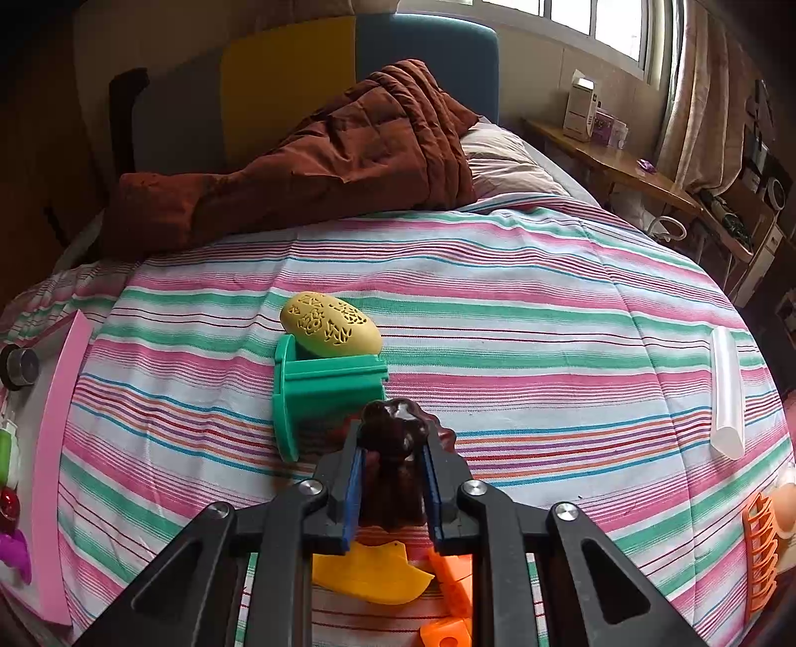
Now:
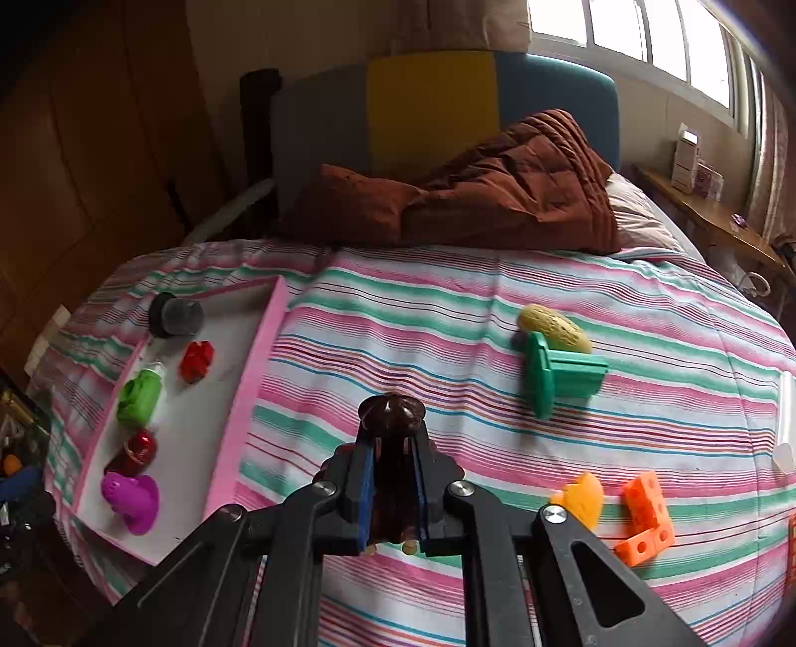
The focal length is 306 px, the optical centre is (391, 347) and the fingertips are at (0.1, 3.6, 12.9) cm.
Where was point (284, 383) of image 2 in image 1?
[76, 429]
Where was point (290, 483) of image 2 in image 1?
[79, 535]
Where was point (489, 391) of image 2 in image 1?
[235, 421]
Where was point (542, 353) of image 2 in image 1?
[279, 368]
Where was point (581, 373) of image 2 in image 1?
[328, 392]
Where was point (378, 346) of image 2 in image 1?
[142, 375]
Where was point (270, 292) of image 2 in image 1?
[68, 330]
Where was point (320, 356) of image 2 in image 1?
[100, 395]
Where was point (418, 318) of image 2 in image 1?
[182, 334]
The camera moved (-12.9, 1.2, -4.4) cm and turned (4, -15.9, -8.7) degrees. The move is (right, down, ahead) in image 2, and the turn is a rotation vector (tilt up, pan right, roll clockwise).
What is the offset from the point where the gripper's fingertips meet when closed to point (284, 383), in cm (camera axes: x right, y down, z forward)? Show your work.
In image 1: (76, 429)
Lens distortion: too large to triangulate
Depth by eye ~ 24.6 cm
Right of the camera ~ -9.1 cm
Down from the camera ~ 3.1 cm
From the fingertips = (right, down, depth) - fingertips = (-9.1, 3.1, 24.6) - (0.1, 3.6, 12.9) = (-9.2, -0.5, 11.7) cm
Between the fingers? no
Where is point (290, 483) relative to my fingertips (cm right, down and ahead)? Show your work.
In image 1: (79, 535)
Lens distortion: too large to triangulate
Depth by eye ~ 18.2 cm
Right of the camera ~ -6.8 cm
Down from the camera ~ 9.1 cm
From the fingertips = (right, down, depth) - fingertips = (-6.8, 9.1, 18.2) - (0.1, 3.6, 12.9) = (-6.9, 5.5, 5.3) cm
Between the fingers? no
